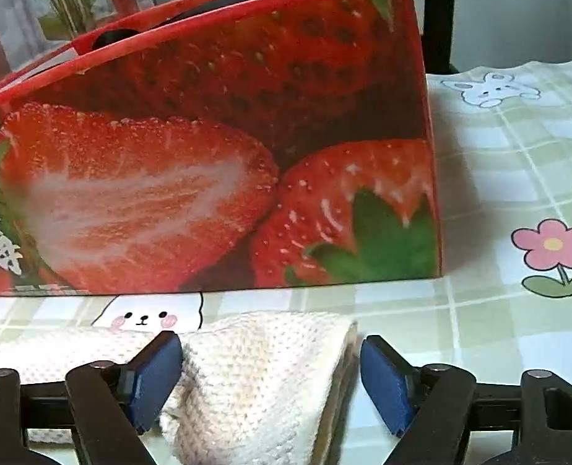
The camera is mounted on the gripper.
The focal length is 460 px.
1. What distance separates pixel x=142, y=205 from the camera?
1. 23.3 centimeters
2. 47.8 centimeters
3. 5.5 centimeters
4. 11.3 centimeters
1
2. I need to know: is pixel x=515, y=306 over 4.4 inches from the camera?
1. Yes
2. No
1
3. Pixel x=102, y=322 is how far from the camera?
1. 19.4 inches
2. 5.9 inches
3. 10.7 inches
3
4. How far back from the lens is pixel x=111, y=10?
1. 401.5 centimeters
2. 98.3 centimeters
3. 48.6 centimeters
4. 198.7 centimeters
2
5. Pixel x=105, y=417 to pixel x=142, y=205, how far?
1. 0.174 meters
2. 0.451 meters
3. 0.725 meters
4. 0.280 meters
1
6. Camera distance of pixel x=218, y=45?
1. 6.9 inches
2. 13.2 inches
1
